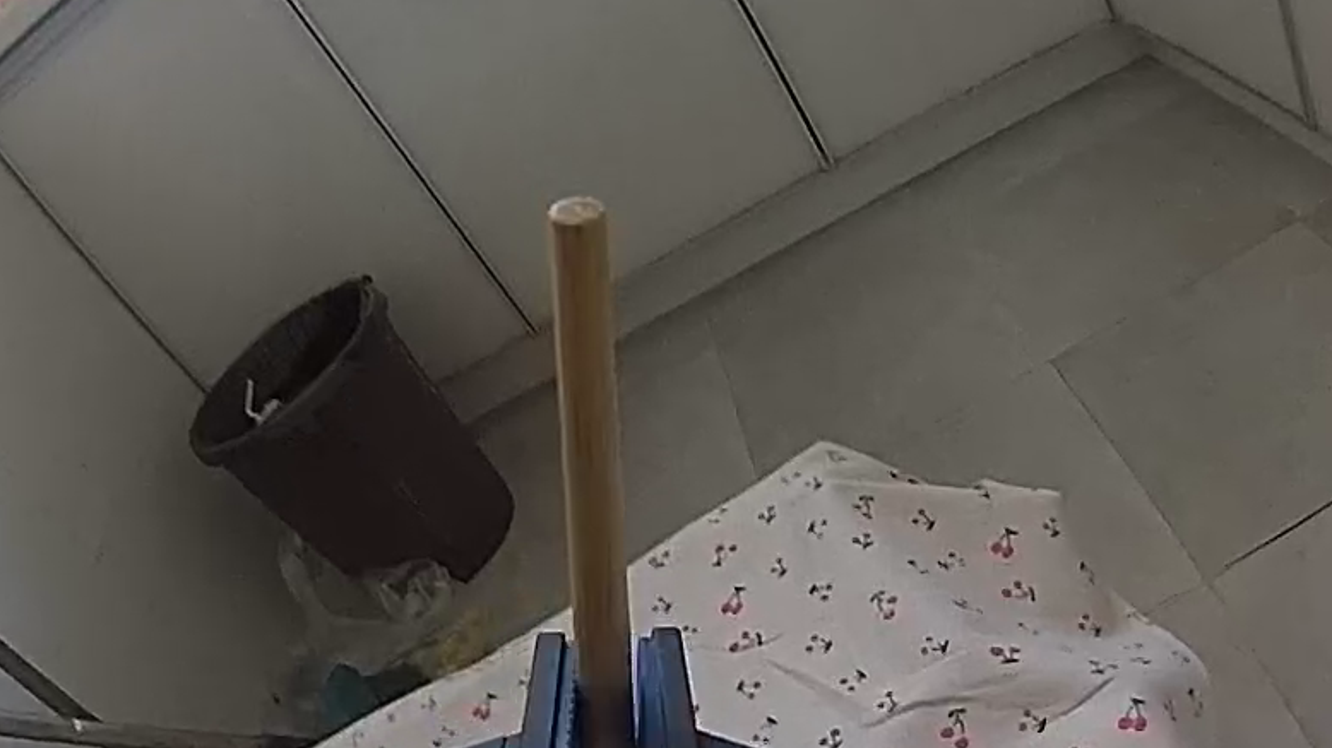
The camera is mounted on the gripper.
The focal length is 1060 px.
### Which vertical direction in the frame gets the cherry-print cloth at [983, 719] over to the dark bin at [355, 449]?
up

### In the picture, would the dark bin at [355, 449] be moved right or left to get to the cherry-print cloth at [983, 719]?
right

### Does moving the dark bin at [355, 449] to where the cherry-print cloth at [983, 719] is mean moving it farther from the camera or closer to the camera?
closer

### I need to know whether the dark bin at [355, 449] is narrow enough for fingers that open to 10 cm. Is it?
No.

